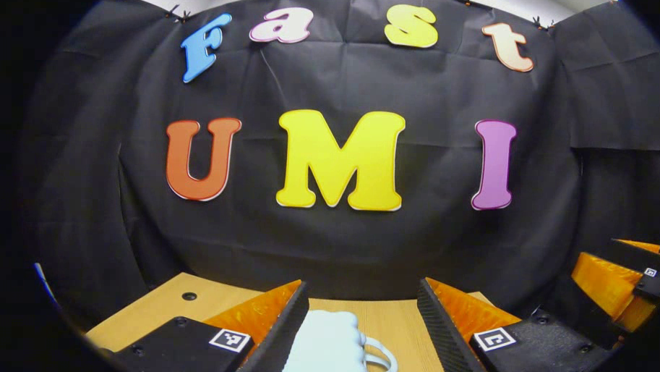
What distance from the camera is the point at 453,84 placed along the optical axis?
547 mm

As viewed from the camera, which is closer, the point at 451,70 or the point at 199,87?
the point at 451,70

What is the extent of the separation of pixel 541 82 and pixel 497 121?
0.292m

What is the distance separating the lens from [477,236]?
0.567 metres

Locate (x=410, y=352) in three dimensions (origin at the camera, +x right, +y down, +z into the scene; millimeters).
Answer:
(164, 449, 381)

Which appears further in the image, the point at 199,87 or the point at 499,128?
the point at 199,87

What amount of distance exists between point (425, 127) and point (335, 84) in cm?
28.6

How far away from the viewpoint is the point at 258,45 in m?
0.611

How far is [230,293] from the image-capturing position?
2.007 ft

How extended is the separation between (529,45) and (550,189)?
0.640 metres

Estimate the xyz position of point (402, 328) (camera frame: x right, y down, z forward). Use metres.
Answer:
(0.172, 0.433, 0.482)

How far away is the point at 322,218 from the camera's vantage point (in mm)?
609

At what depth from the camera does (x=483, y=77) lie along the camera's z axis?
52.9 centimetres

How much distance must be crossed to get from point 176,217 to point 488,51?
49.33 inches

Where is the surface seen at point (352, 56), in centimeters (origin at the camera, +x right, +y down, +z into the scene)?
(4.9, -43.7, 58.2)

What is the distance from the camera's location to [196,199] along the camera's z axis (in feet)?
2.146

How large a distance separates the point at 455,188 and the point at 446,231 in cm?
14.1

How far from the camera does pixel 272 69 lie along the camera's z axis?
611mm

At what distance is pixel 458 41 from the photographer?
53.1cm

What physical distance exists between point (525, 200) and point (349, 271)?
597 mm
